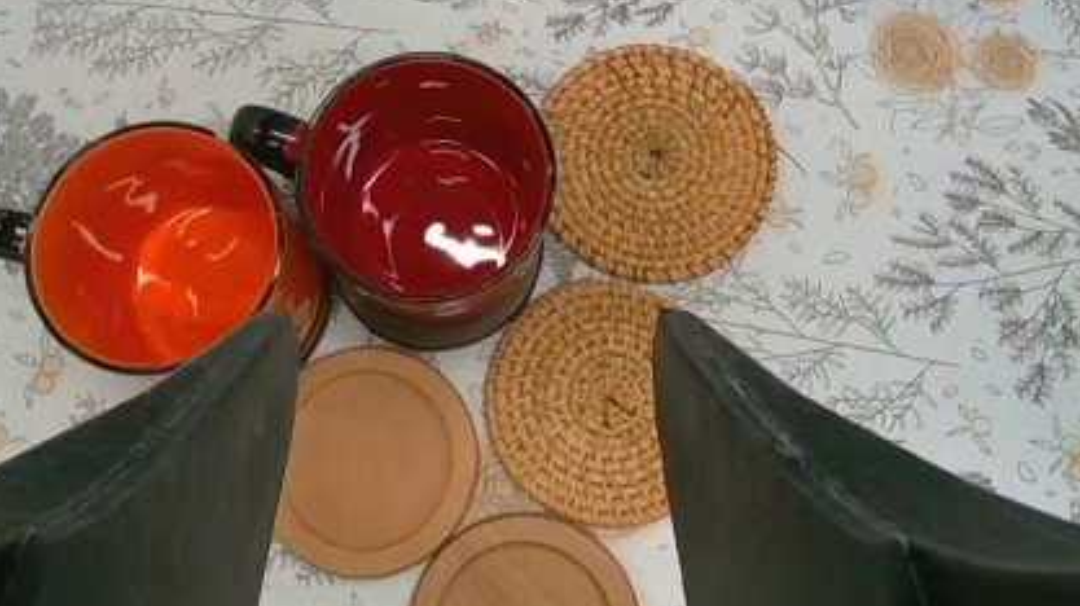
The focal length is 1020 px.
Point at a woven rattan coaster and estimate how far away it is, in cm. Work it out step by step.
Location: (664, 138)
Endpoints: (660, 47), (660, 280)
Span in the image = 280 - 47 = 233 px
Real span ≈ 10.5 cm
Depth = focal length · real span / span in the image = 1020 · 10.5 / 233 = 46.0 cm
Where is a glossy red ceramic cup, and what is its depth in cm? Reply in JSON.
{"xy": [420, 167], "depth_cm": 42.2}
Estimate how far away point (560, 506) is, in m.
0.400
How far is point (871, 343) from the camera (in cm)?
42.1
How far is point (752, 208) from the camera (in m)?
0.433
